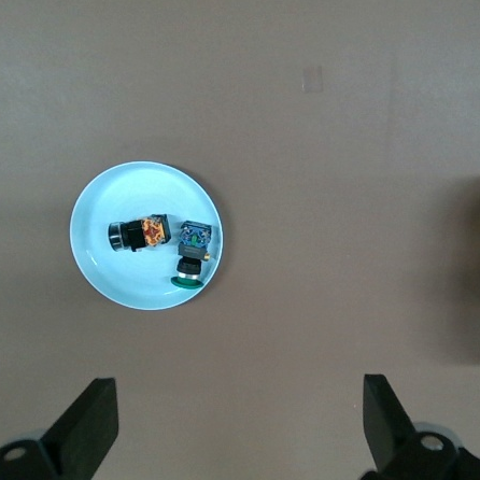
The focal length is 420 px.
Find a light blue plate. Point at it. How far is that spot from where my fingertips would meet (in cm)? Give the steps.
Where the fingertips would meet: pixel (243, 384), depth ≈ 16.4 cm
Light blue plate: pixel (130, 192), depth ≈ 51.2 cm
Ahead = object depth - fingertip depth = 51.2 - 16.4 = 34.8 cm
Right of the fingertips ≈ -16.0 cm
Down from the fingertips ≈ -10.4 cm
Straight-line distance = sqrt(ahead^2 + right^2 + down^2) = sqrt(34.8^2 + (-16.0)^2 + (-10.4)^2) = 39.7 cm
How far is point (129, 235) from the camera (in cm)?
49.2
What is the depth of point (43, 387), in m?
0.563
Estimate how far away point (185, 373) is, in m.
0.562
